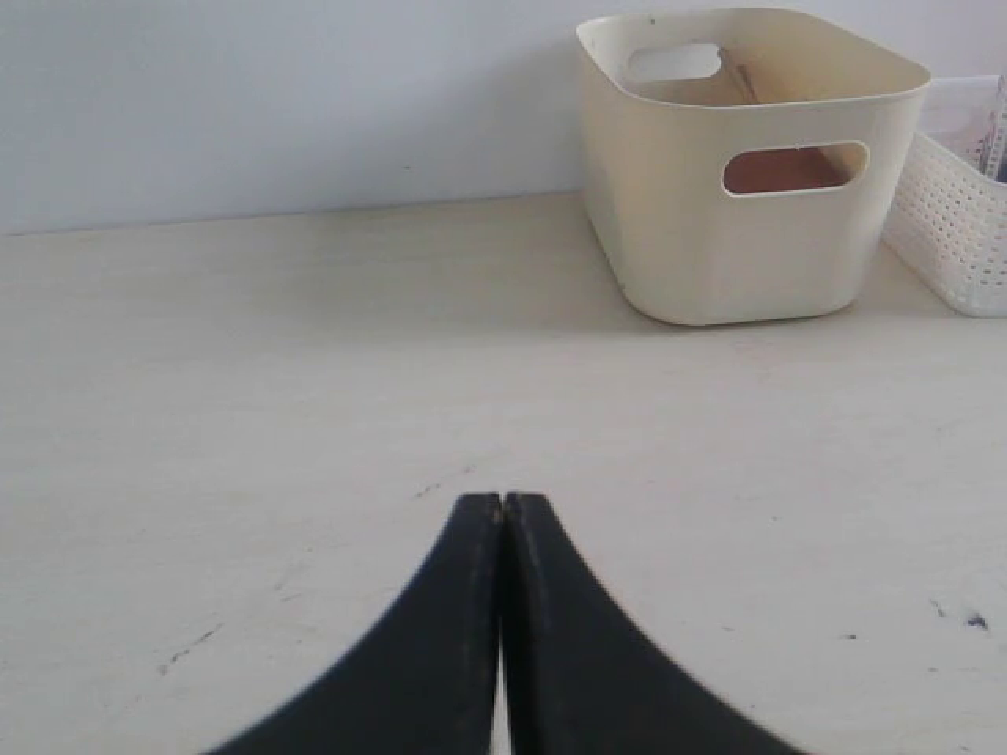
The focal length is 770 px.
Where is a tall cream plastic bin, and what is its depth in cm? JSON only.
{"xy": [740, 238], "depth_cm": 44.9}
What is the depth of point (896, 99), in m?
0.410
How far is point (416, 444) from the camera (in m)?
0.409
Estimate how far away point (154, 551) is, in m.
0.356
